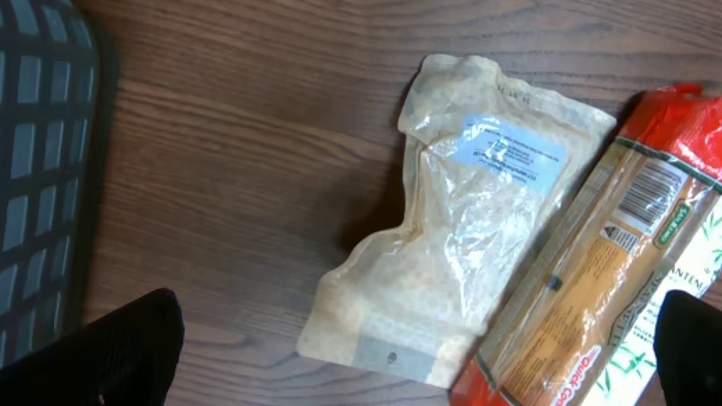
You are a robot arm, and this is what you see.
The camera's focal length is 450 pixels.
Is the package at x=503, y=139 located on the left relative to the gripper in this image? Answer: Nope.
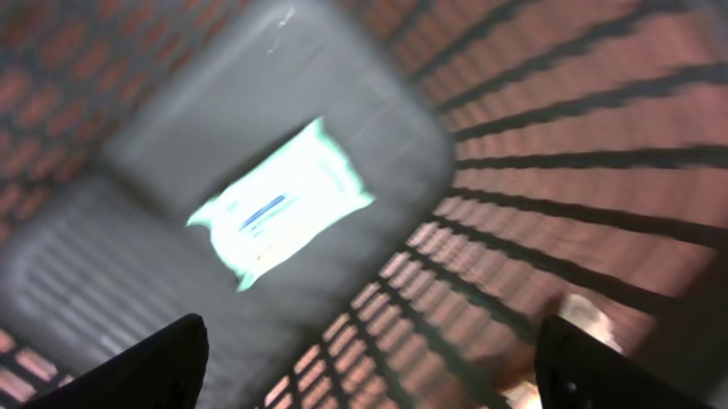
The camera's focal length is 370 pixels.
Is the teal packet located on the left relative to the gripper in this image? Answer: Yep.
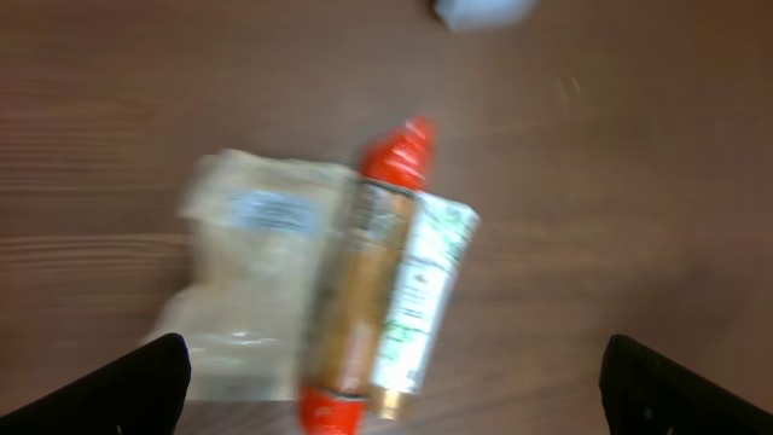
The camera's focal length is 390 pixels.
Is the package at x=267, y=204 located on the left relative to the gripper in this image? Answer: Yep.
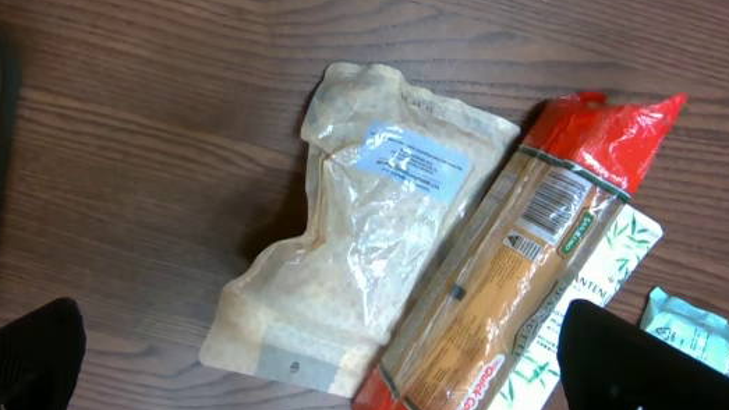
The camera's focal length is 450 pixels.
Is the package at x=406, y=148 located on the left relative to the gripper in this image? Answer: Nope.
